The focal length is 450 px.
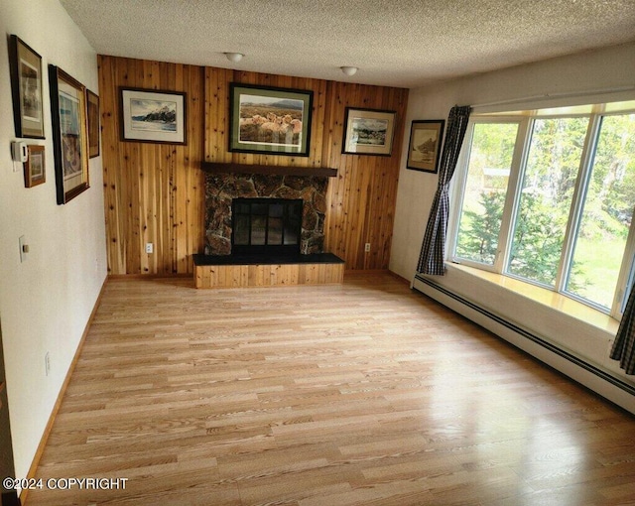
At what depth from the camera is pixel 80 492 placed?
2035 mm

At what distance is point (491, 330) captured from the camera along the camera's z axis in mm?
4191

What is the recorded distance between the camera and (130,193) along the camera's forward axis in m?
4.94

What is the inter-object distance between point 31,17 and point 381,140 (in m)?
4.12

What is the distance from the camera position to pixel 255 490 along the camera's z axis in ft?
6.96

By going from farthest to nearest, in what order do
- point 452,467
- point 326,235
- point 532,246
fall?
point 326,235
point 532,246
point 452,467

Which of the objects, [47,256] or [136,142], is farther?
[136,142]

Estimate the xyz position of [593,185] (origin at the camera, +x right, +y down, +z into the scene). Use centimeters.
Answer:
(219, -54, 359)

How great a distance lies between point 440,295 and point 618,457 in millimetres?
2514

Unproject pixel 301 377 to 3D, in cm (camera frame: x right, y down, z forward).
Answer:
(-12, 88, 318)

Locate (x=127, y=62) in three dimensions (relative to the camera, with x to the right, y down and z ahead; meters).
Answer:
(-1.95, -1.96, 4.64)

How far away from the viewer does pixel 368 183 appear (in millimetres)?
5781

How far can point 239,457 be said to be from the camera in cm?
233

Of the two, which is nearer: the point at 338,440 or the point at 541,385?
the point at 338,440

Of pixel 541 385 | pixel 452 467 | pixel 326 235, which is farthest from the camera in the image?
pixel 326 235

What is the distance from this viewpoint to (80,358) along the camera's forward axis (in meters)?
3.23

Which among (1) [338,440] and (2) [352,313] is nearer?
(1) [338,440]

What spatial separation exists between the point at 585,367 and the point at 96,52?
505cm

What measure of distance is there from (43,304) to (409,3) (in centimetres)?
251

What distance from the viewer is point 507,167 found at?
4.35 m

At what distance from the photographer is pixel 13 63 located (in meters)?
1.87

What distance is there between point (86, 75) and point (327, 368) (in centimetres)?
315

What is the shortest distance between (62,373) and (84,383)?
201 mm
